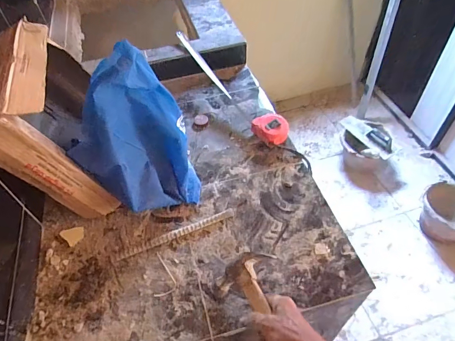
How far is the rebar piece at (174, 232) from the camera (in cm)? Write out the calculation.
Edge pixels: (114, 258), (234, 212)
Physical size ≈ 26.0 cm
Apparent size = √((234 − 114)² + (258 − 212)²) = 129 px
Focal length ≈ 340 px
Distance = focal length × physical size / apparent size = 340 × 26.0 / 129 = 68.5 cm
